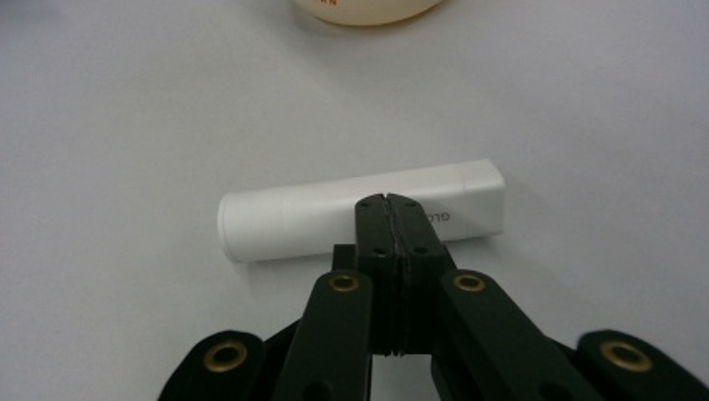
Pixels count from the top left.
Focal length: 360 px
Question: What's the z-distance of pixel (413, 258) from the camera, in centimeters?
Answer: 7 cm

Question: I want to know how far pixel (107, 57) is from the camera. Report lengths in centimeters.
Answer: 20 cm

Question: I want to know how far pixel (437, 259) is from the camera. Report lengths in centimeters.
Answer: 7 cm

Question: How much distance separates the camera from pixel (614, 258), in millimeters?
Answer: 114 mm

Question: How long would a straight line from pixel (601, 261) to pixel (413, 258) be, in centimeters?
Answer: 8 cm

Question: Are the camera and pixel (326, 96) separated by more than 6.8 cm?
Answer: yes

